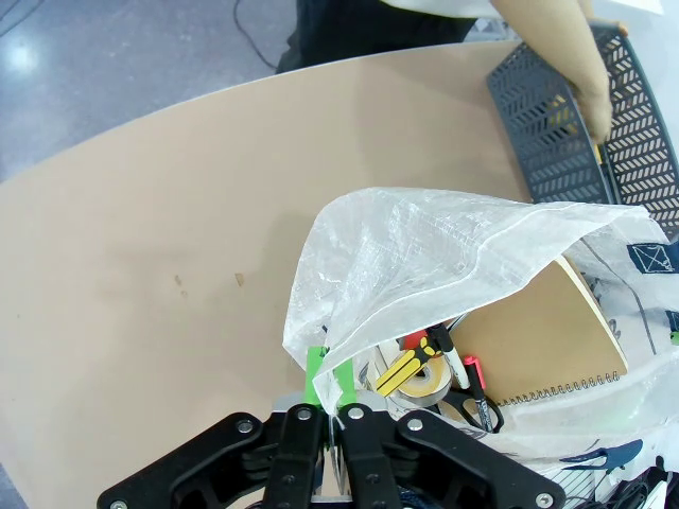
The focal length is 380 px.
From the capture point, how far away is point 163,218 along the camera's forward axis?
0.344 meters

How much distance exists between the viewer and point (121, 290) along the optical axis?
1.083 feet

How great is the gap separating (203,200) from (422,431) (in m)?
0.325

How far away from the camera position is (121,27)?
1.059m

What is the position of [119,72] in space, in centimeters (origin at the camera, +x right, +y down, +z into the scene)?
(-81.1, -72.0, 106.4)

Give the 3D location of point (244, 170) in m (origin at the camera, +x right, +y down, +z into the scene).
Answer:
(-0.103, -0.105, 0.366)

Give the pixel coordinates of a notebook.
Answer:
(530, 340)

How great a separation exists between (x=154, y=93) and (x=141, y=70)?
121 mm

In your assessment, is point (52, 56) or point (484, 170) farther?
point (52, 56)

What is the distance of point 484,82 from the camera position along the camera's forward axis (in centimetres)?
45.1

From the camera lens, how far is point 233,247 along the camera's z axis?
361mm

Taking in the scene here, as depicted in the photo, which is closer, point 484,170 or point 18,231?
point 18,231

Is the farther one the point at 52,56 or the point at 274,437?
the point at 52,56

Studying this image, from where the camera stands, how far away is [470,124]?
43.9 cm

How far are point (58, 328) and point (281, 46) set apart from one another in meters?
1.255

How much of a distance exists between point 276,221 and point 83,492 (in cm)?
37.3

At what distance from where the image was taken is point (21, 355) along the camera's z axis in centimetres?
29.5

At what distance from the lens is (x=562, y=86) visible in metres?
0.327
